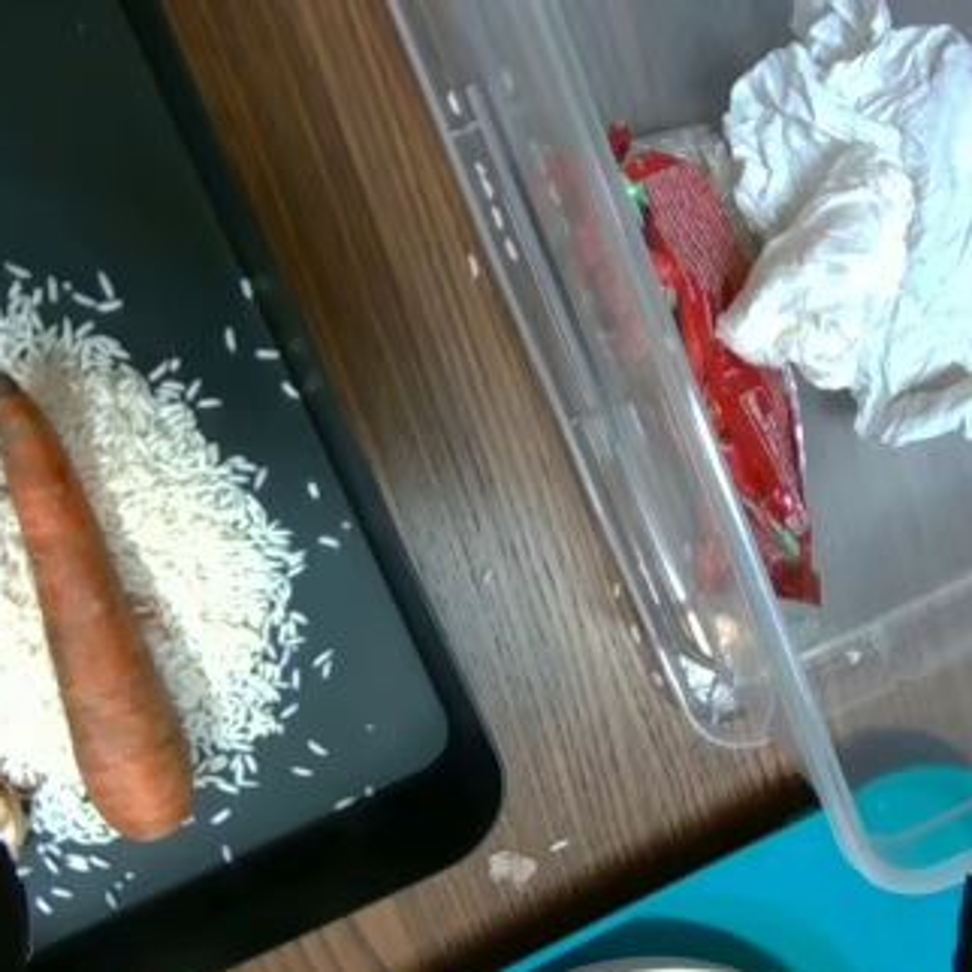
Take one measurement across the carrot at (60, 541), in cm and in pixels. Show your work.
Real size ≈ 12.8 cm
Edges: (5, 374), (159, 835)
Size in the image = √((159 − 5)² + (835 − 374)²) = 486 px
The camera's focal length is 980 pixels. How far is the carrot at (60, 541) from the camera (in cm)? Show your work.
Distance = focal length × real size ÷ size in the image = 980 × 12.8 ÷ 486 = 25.8 cm
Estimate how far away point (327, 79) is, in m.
0.26
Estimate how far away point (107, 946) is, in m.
0.29
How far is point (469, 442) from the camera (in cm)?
28.5
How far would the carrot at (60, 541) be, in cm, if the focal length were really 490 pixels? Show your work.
Distance = focal length × real size ÷ size in the image = 490 × 12.8 ÷ 486 = 12.9 cm
